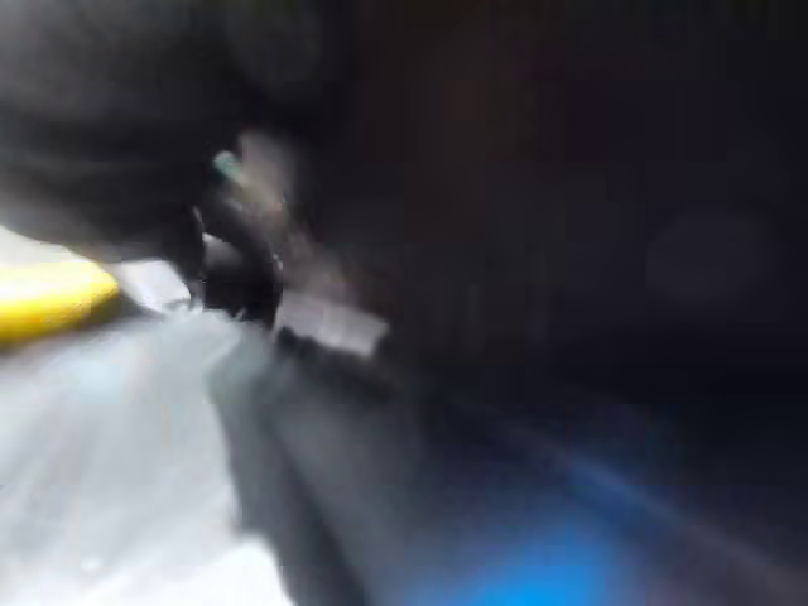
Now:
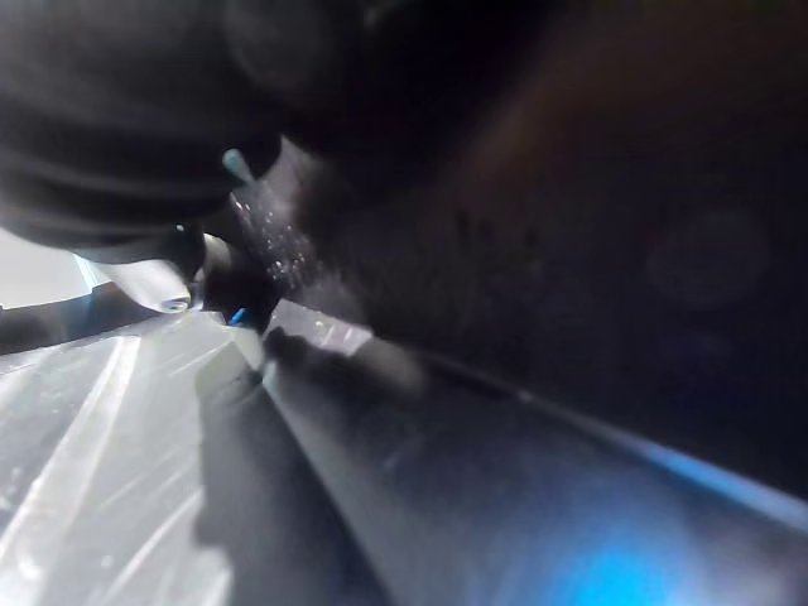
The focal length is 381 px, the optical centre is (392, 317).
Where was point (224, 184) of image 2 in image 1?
on the gripper
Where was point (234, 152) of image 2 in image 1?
on the gripper
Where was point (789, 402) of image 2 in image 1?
on the gripper
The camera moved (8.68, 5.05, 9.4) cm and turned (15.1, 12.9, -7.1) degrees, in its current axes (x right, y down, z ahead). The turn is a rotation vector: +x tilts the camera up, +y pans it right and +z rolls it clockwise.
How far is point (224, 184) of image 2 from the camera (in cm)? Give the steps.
In image 1: it moves with the camera, so can't triangulate
Depth ~ 6.4 cm
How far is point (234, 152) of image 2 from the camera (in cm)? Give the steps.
In image 1: it moves with the camera, so can't triangulate
Depth ~ 5.9 cm
